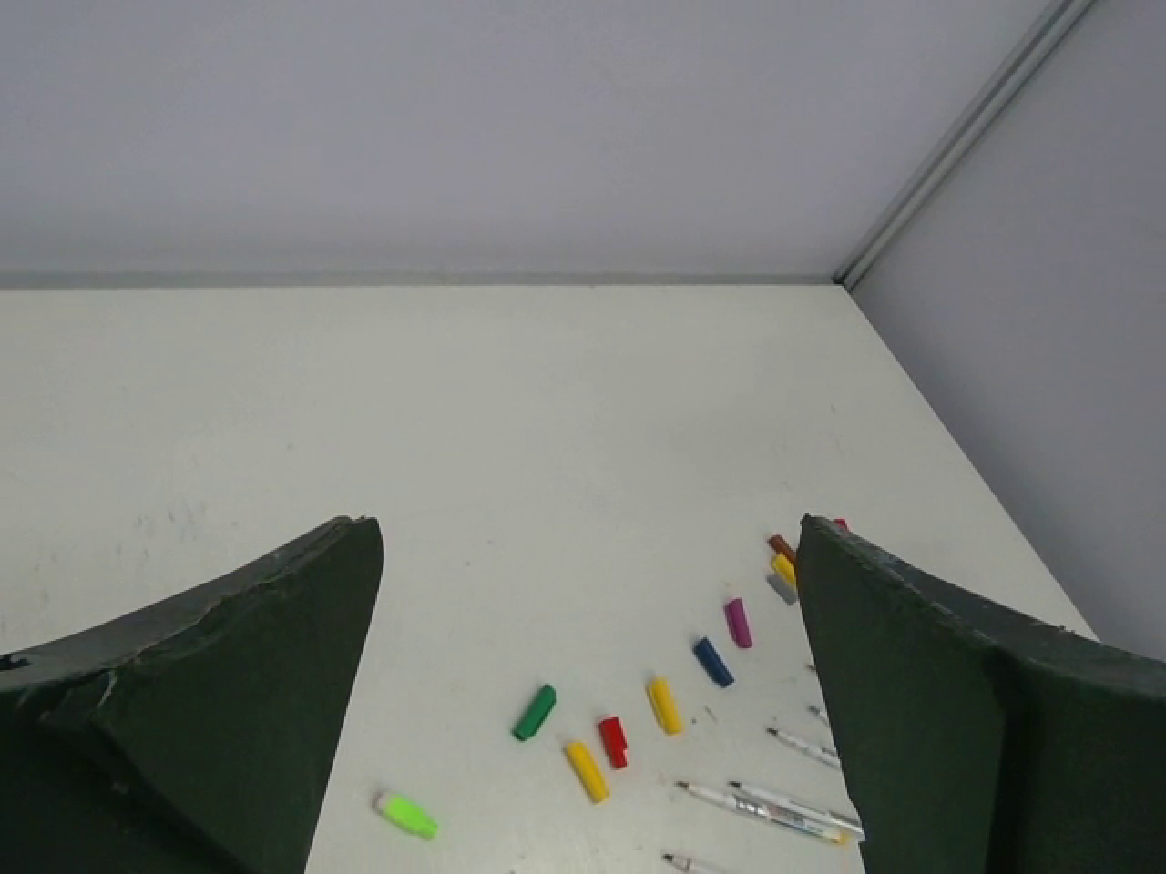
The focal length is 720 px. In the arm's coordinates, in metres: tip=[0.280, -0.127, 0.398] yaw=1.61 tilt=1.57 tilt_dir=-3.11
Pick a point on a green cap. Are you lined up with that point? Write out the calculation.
Green cap: at (403, 811)
Going straight down, the gripper lands at: (373, 855)
Gap right in the picture ≈ 0.013 m
Gap up in the picture ≈ 0.024 m
Picture right, in the arm's axes = (cos(yaw), sin(yaw)) = (cos(1.61), sin(1.61)) = (-0.039, 0.999)
Picture up, in the arm's axes = (-sin(yaw), cos(yaw)) = (-0.999, -0.039)
Move = gap right × picture right + gap up × picture up = 0.013 × (-0.039, 0.999) + 0.024 × (-0.999, -0.039) = (-0.024, 0.012) m
Target = tip + move = (0.280, -0.127) + (-0.024, 0.012) = (0.256, -0.115) m
Length of the move = √((-0.024)² + 0.012²) = 0.027 m
Lined up (within 0.02 m)? 0.027 ≥ 0.02, so no
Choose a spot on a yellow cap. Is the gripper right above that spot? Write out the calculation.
Yellow cap: at (576, 751)
Going straight down, the gripper lands at: (373, 855)
Gap right in the picture ≈ 0.124 m
Gap up in the picture ≈ 0.071 m
Picture right, in the arm's axes = (cos(yaw), sin(yaw)) = (cos(1.61), sin(1.61)) = (-0.039, 0.999)
Picture up, in the arm's axes = (-sin(yaw), cos(yaw)) = (-0.999, -0.039)
Move = gap right × picture right + gap up × picture up = 0.124 × (-0.039, 0.999) + 0.071 × (-0.999, -0.039) = (-0.076, 0.121) m
Target = tip + move = (0.280, -0.127) + (-0.076, 0.121) = (0.204, -0.006) m
Length of the move = √((-0.076)² + 0.121²) = 0.143 m
Lined up (within 0.02 m)? 0.143 ≥ 0.02, so no
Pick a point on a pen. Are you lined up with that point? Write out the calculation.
Pen: at (731, 802)
Going straight down, the gripper lands at: (373, 855)
Gap right in the picture ≈ 0.244 m
Gap up in the picture ≈ 0.049 m
Picture right, in the arm's axes = (cos(yaw), sin(yaw)) = (cos(1.61), sin(1.61)) = (-0.039, 0.999)
Picture up, in the arm's axes = (-sin(yaw), cos(yaw)) = (-0.999, -0.039)
Move = gap right × picture right + gap up × picture up = 0.244 × (-0.039, 0.999) + 0.049 × (-0.999, -0.039) = (-0.058, 0.242) m
Target = tip + move = (0.280, -0.127) + (-0.058, 0.242) = (0.222, 0.115) m
Length of the move = √((-0.058)² + 0.242²) = 0.249 m
Lined up (within 0.02 m)? 0.249 ≥ 0.02, so no
